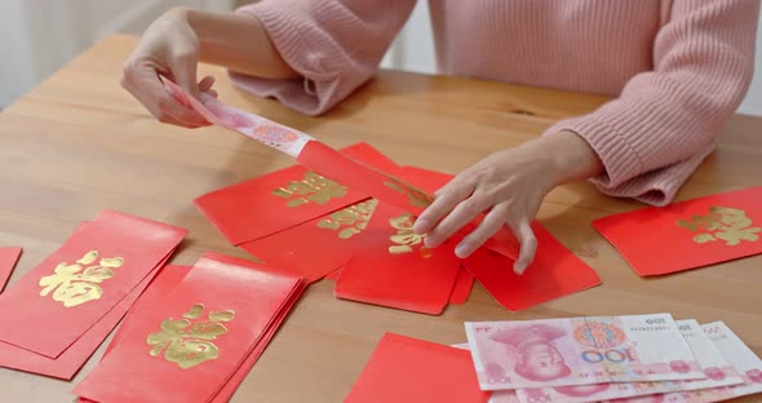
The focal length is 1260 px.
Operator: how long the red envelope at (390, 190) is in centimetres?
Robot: Estimated 16.9 cm.
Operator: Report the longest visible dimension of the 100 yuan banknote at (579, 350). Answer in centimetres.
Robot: Looks like 13.9 cm.
